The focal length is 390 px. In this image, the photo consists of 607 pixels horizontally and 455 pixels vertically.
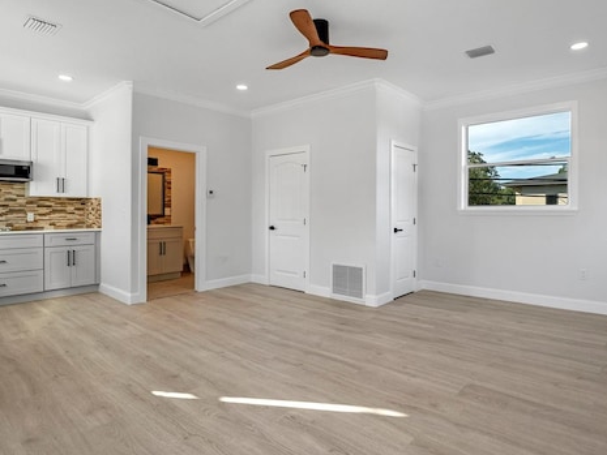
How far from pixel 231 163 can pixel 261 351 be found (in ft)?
11.5

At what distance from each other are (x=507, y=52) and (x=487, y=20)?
820mm

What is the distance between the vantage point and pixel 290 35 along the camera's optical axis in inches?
139

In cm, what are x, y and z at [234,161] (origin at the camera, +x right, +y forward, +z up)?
(-108, 618, 106)

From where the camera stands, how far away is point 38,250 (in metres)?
5.29

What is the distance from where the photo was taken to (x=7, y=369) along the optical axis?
3.09 m

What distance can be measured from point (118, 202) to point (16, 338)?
6.59 feet

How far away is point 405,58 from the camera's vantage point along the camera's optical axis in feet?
13.2

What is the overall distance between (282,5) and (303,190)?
291 centimetres

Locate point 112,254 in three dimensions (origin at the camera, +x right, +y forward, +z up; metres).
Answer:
(-2.56, 5.44, -0.36)

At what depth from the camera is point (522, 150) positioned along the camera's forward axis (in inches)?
193

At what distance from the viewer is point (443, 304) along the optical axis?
4.88 meters

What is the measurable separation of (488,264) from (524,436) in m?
3.41

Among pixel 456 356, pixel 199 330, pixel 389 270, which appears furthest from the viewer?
pixel 389 270

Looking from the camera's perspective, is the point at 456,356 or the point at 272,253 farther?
the point at 272,253

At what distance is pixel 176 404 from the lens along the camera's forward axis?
8.19ft

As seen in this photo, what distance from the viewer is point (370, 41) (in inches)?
142

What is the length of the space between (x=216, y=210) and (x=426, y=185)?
3.16 m

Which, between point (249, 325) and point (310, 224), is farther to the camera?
point (310, 224)

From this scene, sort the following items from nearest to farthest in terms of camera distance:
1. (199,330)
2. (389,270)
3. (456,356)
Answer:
(456,356)
(199,330)
(389,270)

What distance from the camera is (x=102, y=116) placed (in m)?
5.66

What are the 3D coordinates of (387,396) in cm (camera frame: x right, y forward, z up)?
(54, 253, -108)
